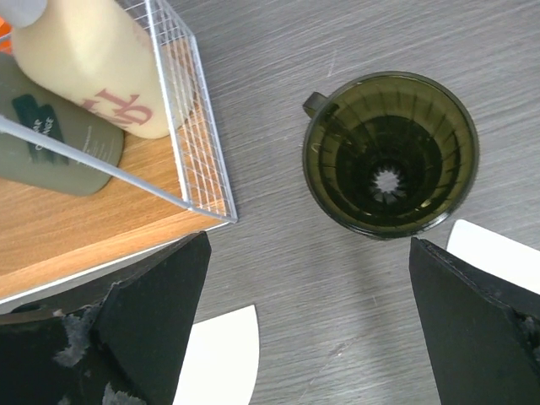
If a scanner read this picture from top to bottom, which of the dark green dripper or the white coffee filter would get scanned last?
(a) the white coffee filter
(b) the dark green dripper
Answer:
(a) the white coffee filter
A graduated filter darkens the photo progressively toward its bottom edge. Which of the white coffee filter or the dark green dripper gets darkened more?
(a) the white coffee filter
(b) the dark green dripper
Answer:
(a) the white coffee filter
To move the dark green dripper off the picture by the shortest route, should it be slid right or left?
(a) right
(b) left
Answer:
(a) right
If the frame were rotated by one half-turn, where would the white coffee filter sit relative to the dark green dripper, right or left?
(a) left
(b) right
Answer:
(b) right
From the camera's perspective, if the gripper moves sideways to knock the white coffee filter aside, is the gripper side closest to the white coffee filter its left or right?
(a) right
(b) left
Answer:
(b) left
